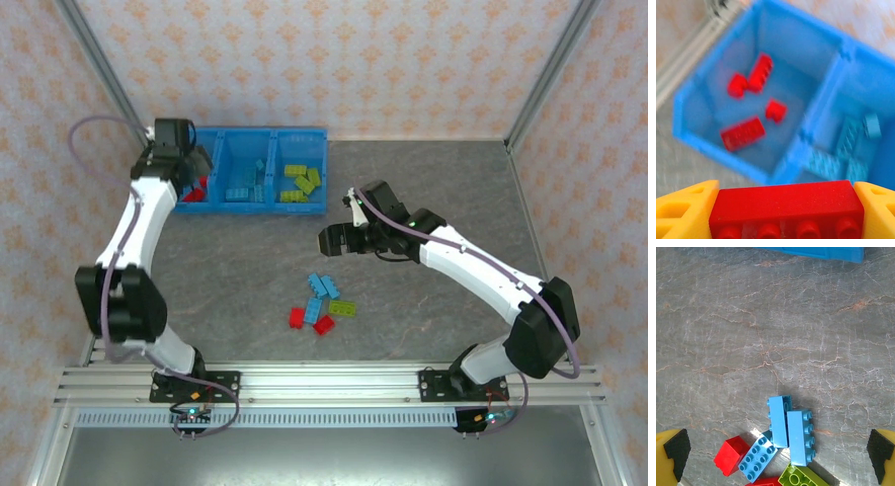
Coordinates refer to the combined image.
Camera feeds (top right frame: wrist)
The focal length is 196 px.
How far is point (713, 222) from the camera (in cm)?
6.7
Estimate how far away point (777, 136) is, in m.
0.33
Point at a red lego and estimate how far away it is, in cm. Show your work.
Position in the image: (787, 198)
Edges: (711, 209), (863, 209)
Size in pixels = 863 − 711 = 152 px
Actual size ≈ 5.6 cm
Depth = focal length × actual size / size in pixels = 196 × 5.6 / 152 = 7.2 cm
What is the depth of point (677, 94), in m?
0.22
